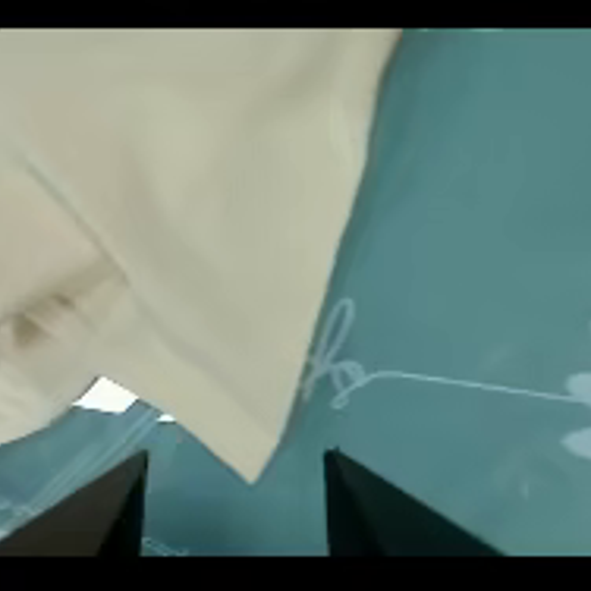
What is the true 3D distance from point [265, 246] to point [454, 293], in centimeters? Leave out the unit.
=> 6.6
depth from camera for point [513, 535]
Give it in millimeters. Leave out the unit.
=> 263
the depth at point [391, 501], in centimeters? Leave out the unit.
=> 15.8
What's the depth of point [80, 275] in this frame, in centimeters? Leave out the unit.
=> 28.6
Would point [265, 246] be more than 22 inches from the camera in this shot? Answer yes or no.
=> No
